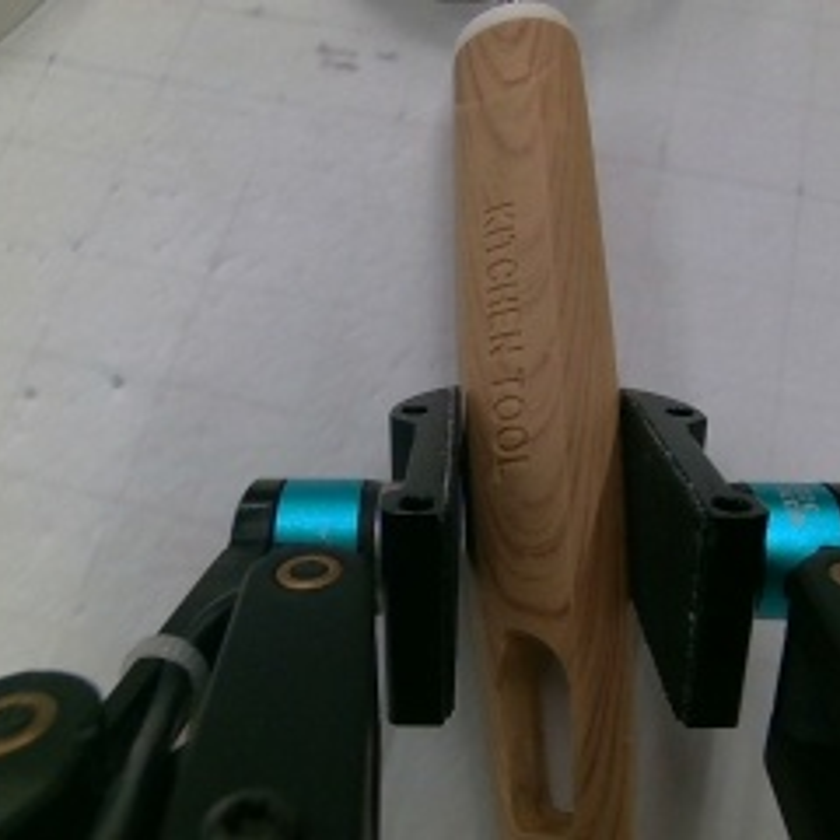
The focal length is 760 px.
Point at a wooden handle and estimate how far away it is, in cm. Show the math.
Pixel: (537, 376)
Opposite edges: (468, 428), (618, 417)
Span in pixels = √((618 − 468)² + (428 − 417)²) = 150 px
Physical span ≈ 1.8 cm
Distance from the camera = focal length × physical span ÷ span in pixels = 760 × 1.8 ÷ 150 = 9.1 cm
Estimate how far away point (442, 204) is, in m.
0.134
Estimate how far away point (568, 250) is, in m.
0.096
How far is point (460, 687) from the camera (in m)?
0.104
